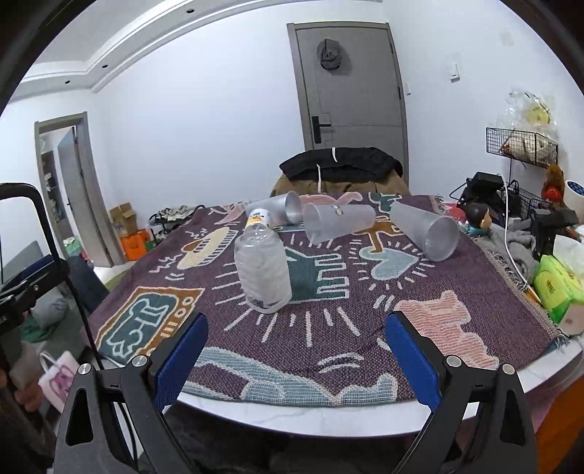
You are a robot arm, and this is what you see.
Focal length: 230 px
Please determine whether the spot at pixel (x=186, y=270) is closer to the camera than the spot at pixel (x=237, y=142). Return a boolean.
True

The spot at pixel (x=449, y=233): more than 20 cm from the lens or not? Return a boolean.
True

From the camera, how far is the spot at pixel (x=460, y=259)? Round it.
34 cm

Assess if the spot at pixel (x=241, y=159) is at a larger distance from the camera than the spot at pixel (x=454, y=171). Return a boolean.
True

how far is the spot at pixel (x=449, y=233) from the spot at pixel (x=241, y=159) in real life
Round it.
183 cm

